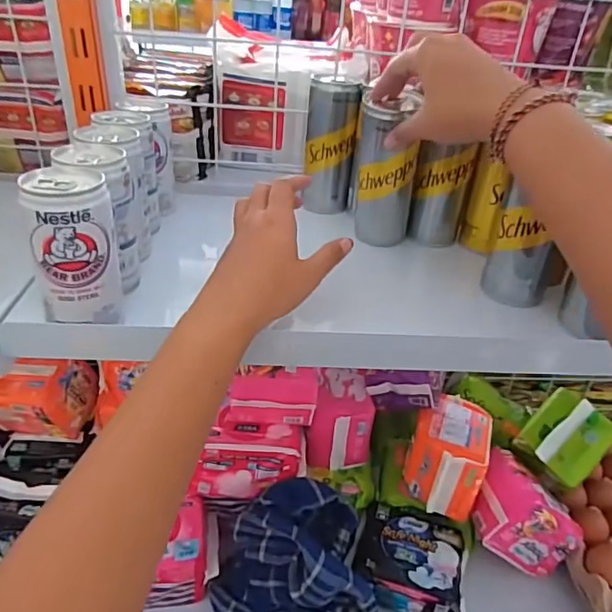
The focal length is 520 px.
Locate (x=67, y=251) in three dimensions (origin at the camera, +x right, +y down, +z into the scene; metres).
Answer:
(-0.144, -0.033, 0.314)

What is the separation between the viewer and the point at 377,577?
575 mm

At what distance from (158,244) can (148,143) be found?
0.17 metres

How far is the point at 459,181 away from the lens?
1.573 ft

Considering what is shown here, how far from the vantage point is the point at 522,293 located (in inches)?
16.92

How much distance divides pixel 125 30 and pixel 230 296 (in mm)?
578

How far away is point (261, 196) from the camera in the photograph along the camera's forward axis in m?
0.38

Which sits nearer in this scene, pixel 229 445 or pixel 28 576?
pixel 28 576

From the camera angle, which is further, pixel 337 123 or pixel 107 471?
pixel 337 123

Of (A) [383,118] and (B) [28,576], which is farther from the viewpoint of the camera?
(A) [383,118]

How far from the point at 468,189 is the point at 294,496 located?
0.39m

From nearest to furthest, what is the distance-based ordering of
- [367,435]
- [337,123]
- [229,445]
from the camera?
[337,123]
[229,445]
[367,435]

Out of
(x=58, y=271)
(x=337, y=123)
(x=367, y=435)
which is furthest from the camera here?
(x=367, y=435)

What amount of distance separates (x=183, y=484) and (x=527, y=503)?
449 millimetres

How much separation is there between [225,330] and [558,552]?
54.1 centimetres

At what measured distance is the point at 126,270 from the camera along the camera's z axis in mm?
391

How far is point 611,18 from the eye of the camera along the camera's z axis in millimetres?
650

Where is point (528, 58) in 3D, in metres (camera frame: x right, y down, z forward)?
(0.239, -0.266, 0.560)

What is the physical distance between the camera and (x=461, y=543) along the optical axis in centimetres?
61.2

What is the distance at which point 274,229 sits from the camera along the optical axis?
13.99 inches

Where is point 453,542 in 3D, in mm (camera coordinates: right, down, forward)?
(172, 276, 607)

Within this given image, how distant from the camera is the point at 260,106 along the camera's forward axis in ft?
2.02
